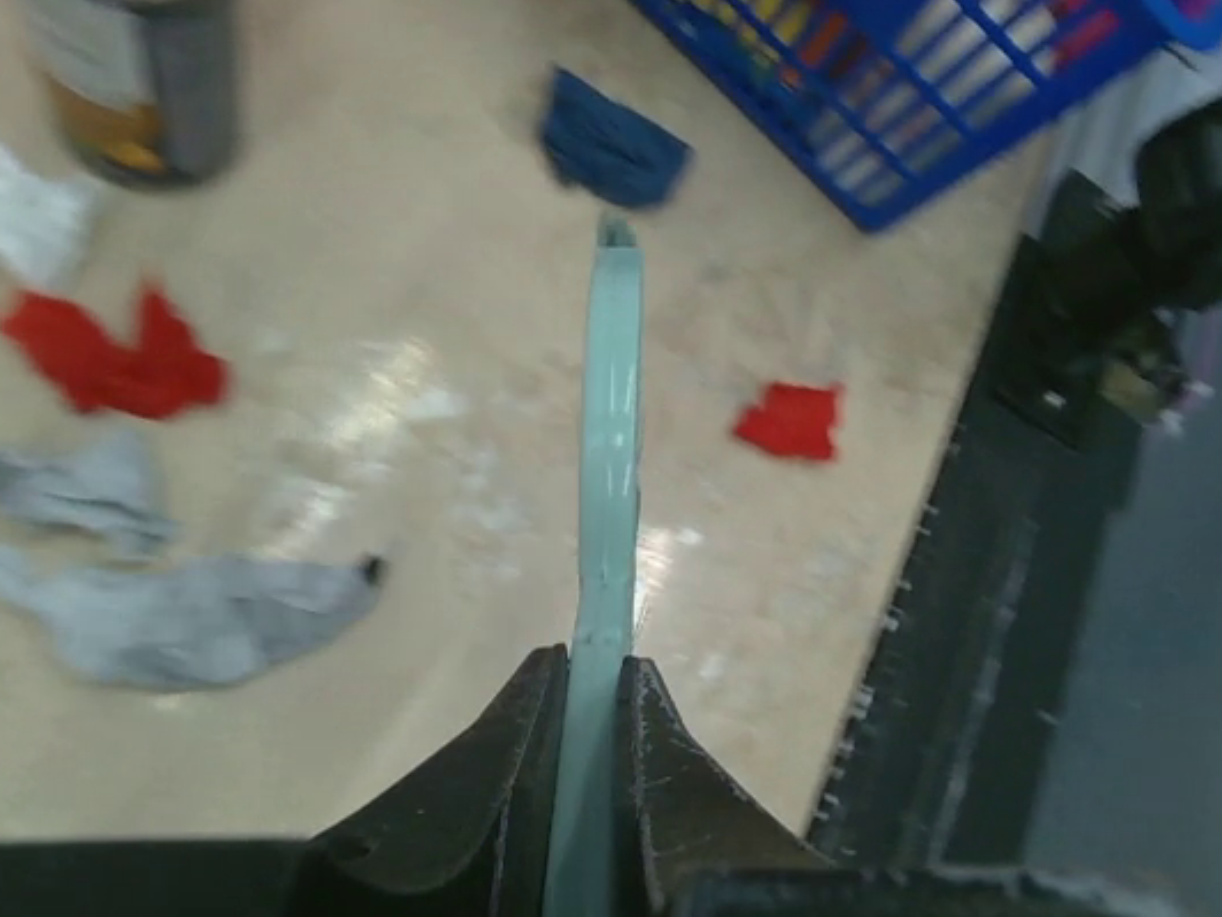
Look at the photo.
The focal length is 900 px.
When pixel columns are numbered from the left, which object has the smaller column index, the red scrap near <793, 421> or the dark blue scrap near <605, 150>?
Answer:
the dark blue scrap
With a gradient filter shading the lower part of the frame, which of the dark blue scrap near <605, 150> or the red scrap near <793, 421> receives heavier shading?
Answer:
the red scrap
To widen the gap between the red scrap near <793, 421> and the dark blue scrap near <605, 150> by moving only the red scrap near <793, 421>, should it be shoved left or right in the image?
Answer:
right
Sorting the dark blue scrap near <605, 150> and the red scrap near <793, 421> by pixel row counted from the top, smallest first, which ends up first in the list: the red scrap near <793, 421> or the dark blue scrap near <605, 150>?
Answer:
the dark blue scrap
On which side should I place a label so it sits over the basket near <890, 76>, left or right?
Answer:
right
